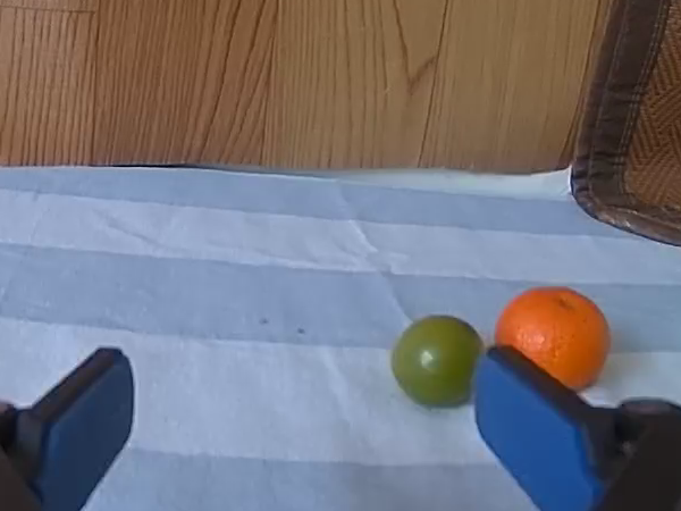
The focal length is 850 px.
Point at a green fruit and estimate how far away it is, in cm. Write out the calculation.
Location: (437, 352)
Endpoints: (423, 404), (445, 316)
Size in pixels = √((445 - 423)² + (404 - 316)²) = 91 px
Actual size ≈ 2.7 cm
Depth = focal length × actual size / size in pixels = 850 × 2.7 / 91 = 25.2 cm
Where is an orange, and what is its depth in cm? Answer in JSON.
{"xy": [556, 327], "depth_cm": 25.7}
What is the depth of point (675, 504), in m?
0.076
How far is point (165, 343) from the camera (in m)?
0.265
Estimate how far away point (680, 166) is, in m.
0.490
